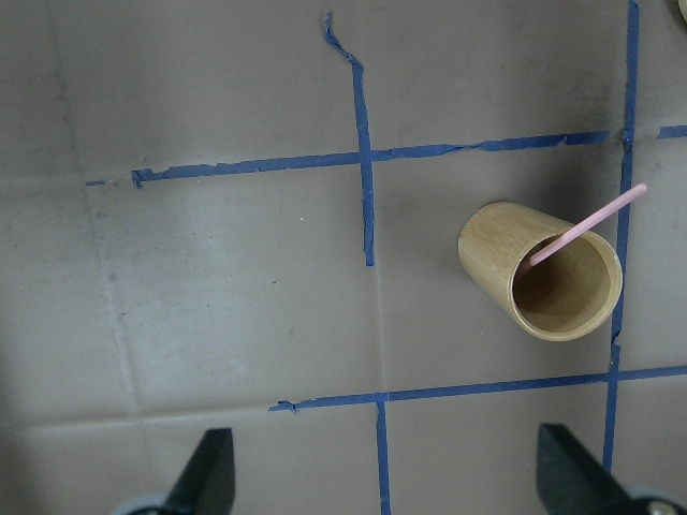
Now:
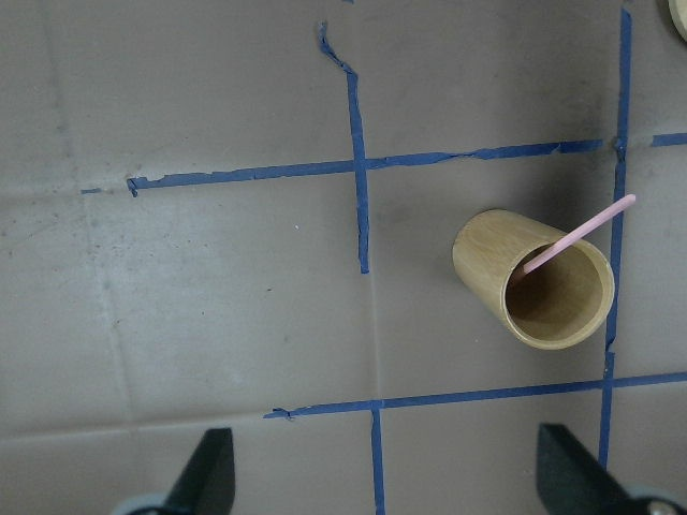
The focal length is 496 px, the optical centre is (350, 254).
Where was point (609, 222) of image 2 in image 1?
[616, 214]
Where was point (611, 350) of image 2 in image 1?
[617, 342]
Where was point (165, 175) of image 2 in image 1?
[170, 167]
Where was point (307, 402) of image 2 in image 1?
[312, 395]
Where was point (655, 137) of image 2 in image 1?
[662, 129]
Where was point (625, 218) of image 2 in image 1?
[631, 210]
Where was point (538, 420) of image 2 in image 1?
[542, 414]
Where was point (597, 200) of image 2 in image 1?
[604, 191]
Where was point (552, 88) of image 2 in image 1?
[559, 79]
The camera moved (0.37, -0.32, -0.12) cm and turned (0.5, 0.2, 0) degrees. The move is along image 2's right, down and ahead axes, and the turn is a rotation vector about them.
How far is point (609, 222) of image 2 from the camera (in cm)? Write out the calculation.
Match in image 1: (616, 214)
Lens distortion: small
With the camera's turn undone = (616, 214) rotated by (-0.5, -0.2, 0) degrees = (614, 218)
Shift in x = 614 - 609 = 5 px, too small to triangulate
Depth by eye ≈ 46.1 cm
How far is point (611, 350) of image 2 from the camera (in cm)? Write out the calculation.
Match in image 1: (617, 342)
Lens distortion: small
With the camera's turn undone = (617, 342) rotated by (-0.5, -0.2, 0) degrees = (615, 346)
Shift in x = 615 - 611 = 4 px, too small to triangulate
Depth by eye ≈ 49.3 cm
